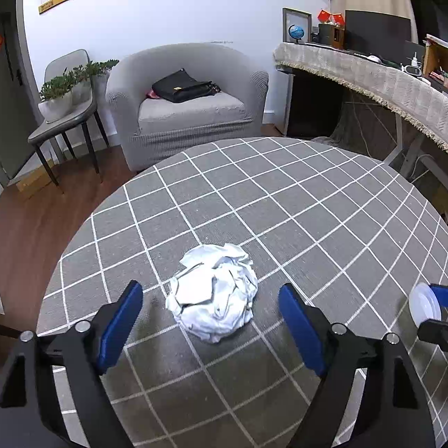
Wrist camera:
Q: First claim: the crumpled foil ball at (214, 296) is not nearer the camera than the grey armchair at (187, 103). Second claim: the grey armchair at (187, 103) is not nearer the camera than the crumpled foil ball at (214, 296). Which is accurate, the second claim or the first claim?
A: the second claim
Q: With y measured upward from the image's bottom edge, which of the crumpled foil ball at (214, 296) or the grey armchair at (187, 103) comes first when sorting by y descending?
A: the grey armchair
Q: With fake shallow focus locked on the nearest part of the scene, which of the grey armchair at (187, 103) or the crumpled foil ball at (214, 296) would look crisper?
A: the crumpled foil ball
